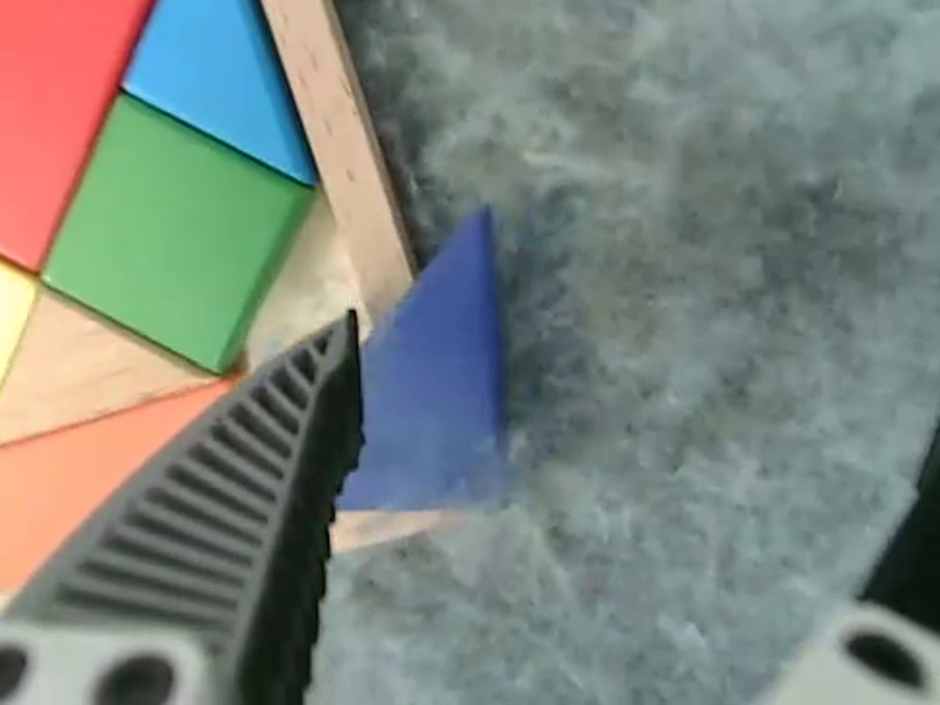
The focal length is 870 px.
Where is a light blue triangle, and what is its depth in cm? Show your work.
Pixel: (210, 39)
Edge pixels: (122, 84), (269, 34)
Size in the image = sqrt((269 - 122)**2 + (84 - 34)**2) = 155 px
True size ~ 2.5 cm
Distance from the camera = focal length * true size / size in the image = 870 * 2.5 / 155 = 14.0 cm
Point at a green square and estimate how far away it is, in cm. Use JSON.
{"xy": [173, 231], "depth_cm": 14.5}
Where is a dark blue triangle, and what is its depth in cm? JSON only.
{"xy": [435, 367], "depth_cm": 14.1}
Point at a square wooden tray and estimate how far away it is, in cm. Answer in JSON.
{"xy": [313, 28], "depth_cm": 14.0}
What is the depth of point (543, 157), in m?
0.14
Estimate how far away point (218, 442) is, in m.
0.10
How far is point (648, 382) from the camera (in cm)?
14.8
